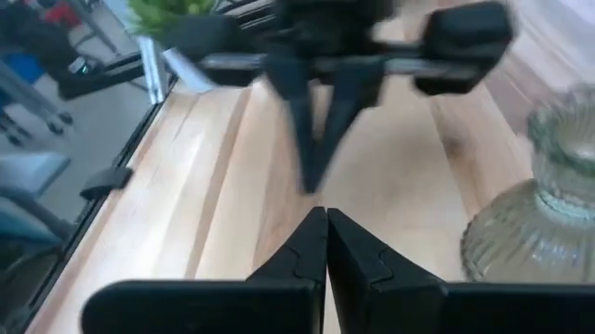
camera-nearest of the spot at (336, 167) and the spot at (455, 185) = the spot at (455, 185)
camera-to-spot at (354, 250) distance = 0.071 meters
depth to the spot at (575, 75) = 0.197 meters
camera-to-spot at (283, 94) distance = 0.174 meters
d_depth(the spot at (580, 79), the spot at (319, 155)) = 0.028 meters
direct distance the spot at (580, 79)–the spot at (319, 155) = 0.180 meters
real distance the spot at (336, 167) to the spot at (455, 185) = 0.079 meters
